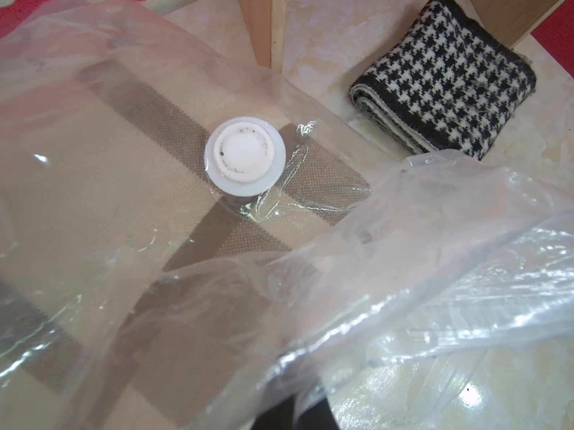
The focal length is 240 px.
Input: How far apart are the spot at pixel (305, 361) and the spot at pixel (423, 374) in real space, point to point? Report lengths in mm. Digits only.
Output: 261
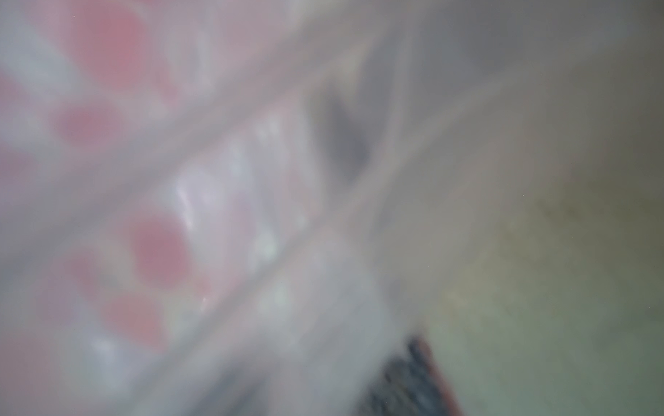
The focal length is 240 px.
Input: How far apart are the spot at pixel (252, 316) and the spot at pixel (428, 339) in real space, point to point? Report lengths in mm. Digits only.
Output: 94
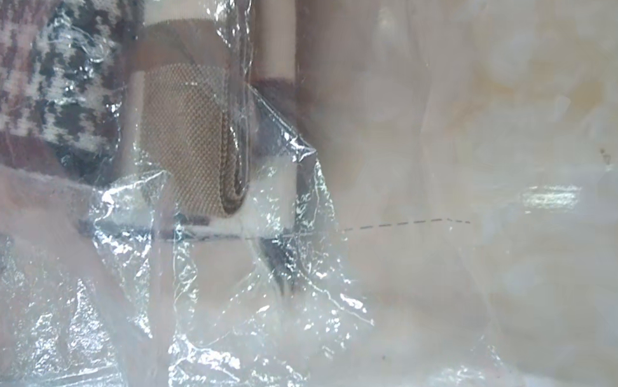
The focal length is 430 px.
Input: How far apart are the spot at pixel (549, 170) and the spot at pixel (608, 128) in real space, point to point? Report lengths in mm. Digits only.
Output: 30
